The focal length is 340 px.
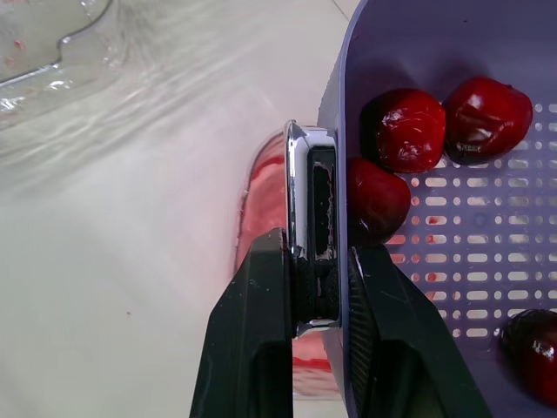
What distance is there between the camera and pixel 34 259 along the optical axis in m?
0.217

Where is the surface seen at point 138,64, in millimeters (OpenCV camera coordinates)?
(-102, -106, 247)

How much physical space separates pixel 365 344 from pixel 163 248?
0.196m

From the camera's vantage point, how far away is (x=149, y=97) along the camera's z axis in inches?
9.75

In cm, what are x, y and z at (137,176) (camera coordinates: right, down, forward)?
(-9.8, -2.4, 23.8)

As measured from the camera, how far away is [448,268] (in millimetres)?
133

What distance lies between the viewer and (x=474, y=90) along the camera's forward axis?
0.377ft

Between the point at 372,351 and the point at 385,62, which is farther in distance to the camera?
the point at 385,62

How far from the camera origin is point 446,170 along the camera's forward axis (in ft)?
0.428

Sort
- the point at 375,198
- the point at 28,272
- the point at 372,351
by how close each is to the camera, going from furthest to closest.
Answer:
the point at 28,272 > the point at 375,198 > the point at 372,351

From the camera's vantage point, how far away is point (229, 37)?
26.9 centimetres

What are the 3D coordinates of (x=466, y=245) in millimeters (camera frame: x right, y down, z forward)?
(73, 14, 132)

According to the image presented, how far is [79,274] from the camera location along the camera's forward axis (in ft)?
0.726

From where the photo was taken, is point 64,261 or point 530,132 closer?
point 530,132

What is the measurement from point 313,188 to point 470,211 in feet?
0.293

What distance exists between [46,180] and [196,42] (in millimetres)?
147

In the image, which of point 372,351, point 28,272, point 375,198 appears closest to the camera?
point 372,351

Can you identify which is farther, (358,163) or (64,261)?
(64,261)

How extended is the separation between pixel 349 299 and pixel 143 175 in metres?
0.204

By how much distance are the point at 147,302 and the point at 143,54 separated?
6.97 inches

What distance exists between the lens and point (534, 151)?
136mm

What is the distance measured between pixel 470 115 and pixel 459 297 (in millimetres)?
69

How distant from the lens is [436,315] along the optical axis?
63 mm
